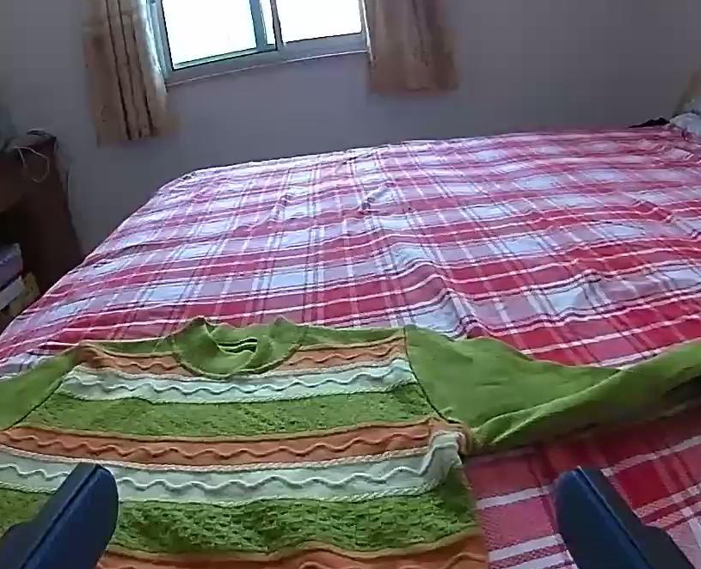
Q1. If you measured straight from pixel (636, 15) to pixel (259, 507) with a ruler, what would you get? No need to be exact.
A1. approx. 265 cm

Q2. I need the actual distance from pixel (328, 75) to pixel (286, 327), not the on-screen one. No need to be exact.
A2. approx. 192 cm

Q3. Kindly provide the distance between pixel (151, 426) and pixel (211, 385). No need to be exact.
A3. approx. 7 cm

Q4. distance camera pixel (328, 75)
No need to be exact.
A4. approx. 222 cm

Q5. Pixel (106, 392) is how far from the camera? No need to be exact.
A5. approx. 47 cm

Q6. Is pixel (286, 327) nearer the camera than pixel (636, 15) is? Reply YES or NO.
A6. YES

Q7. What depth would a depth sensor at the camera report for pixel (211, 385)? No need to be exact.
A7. approx. 48 cm

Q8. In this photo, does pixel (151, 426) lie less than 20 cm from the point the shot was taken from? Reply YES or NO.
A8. NO

